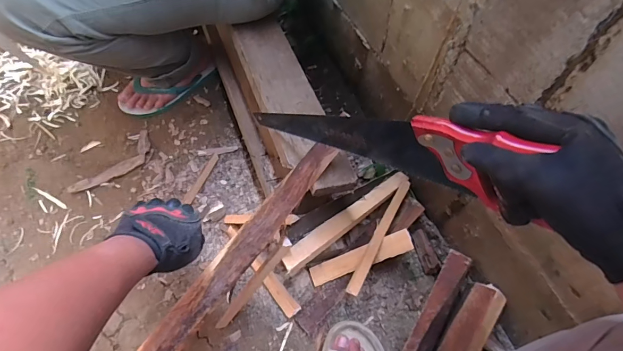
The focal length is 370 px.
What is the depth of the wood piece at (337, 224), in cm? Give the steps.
Opposite edges: (285, 266), (401, 173)
True size ~ 28.9 cm
Size in the image = sqrt((401 - 285)**2 + (266 - 173)**2) = 149 px
Depth = focal length * true size / size in the image = 370 * 28.9 / 149 = 71.8 cm
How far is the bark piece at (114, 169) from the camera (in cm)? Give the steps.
Opposite edges: (68, 192), (147, 131)
True size ~ 23.1 cm
Size in the image = sqrt((147 - 68)**2 + (192 - 131)**2) = 100 px
Depth = focal length * true size / size in the image = 370 * 23.1 / 100 = 85.5 cm
